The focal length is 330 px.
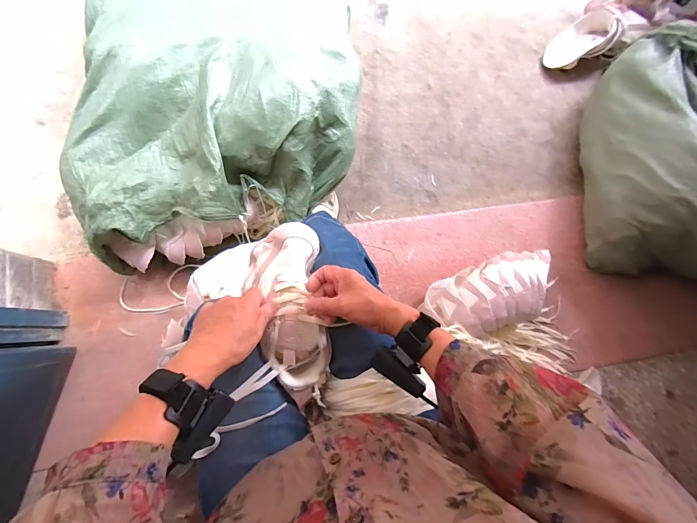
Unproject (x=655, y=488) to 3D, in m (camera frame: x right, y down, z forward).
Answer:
(0.203, 0.150, 0.220)

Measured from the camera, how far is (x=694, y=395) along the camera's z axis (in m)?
0.941

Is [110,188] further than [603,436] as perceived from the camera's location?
Yes

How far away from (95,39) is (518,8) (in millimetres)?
1452

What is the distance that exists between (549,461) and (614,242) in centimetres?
88.6

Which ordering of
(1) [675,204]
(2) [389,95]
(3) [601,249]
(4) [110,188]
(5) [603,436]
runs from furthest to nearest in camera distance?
(2) [389,95] > (3) [601,249] > (1) [675,204] > (4) [110,188] > (5) [603,436]

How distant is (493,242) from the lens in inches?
38.63

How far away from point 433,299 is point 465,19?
1.148 metres

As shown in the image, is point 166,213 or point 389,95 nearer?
point 166,213

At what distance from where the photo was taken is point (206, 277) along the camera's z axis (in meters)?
0.744

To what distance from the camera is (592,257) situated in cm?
95.9

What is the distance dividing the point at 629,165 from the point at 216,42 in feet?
3.510

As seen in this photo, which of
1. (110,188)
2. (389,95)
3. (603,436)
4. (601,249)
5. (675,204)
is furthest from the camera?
(389,95)

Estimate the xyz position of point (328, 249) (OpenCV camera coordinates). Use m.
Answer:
(-0.032, -0.020, 0.521)

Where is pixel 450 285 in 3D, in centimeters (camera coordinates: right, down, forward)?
(25.3, 6.0, 80.7)

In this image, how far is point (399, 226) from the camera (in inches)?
38.02

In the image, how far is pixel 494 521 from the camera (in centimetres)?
21.8

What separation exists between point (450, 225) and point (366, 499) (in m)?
0.820

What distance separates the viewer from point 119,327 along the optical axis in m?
0.825

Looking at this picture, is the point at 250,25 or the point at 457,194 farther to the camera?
the point at 457,194

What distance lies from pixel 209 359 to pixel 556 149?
125.9 cm

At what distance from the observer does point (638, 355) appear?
3.133 ft

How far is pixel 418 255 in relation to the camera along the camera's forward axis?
94.7 cm
